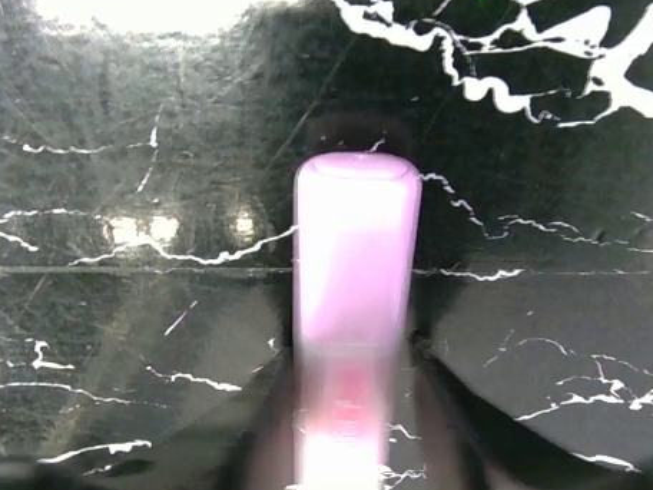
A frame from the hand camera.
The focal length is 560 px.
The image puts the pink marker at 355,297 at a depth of twelve centimetres.
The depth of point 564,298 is fourteen centimetres.
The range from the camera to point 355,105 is eleven centimetres.
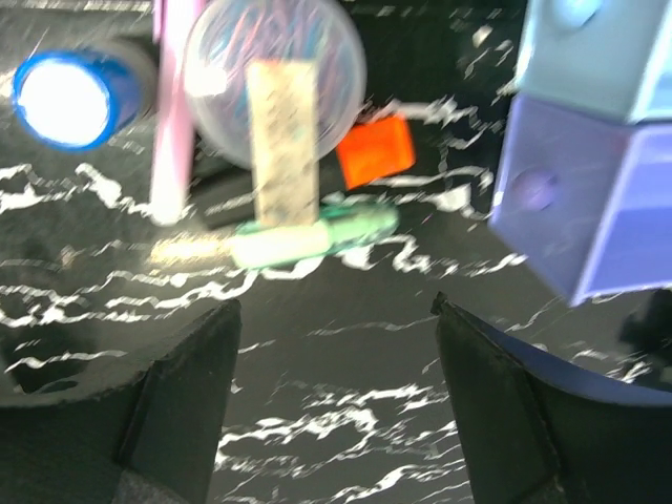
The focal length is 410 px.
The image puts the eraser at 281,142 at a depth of thirteen centimetres.
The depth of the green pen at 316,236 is twenty-one centimetres.
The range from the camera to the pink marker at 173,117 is sixteen centimetres.
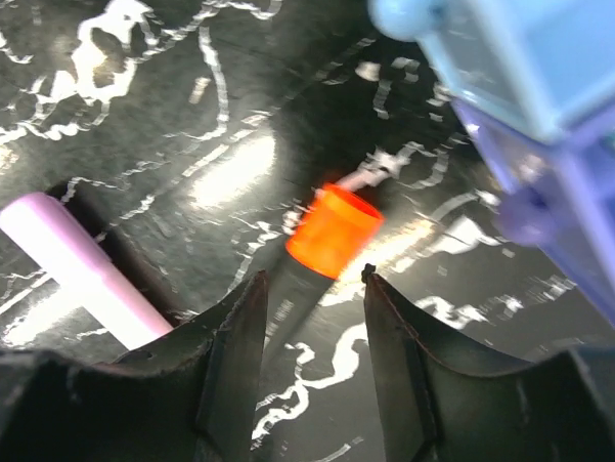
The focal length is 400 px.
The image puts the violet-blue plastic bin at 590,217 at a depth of eight centimetres.
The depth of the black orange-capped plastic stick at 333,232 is sixteen centimetres.
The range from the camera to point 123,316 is nineteen centimetres.
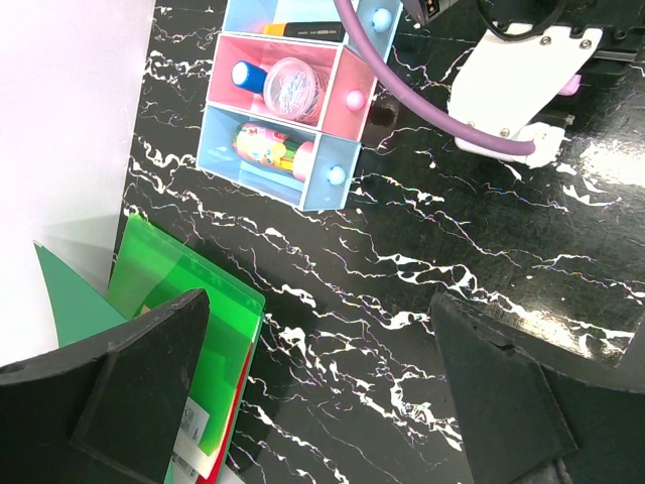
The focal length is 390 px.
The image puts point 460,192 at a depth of thirty-six centimetres.
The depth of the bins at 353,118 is forty centimetres.
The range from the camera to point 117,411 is eight centimetres.
